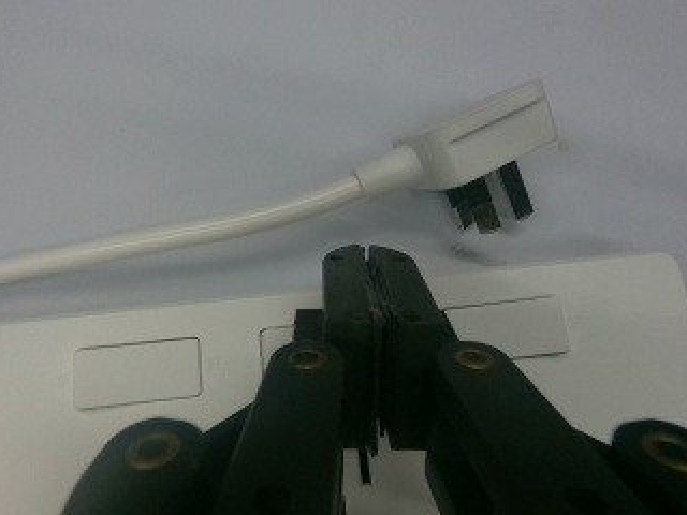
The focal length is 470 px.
1. Give me the depth of the white power strip seen at (557, 363). Roughly is fine.
11 cm.
2. Give me the depth of pixel (391, 258). Roughly is fine.
9 cm.
3. Give me the depth of pixel (535, 215). Roughly is fine.
15 cm.
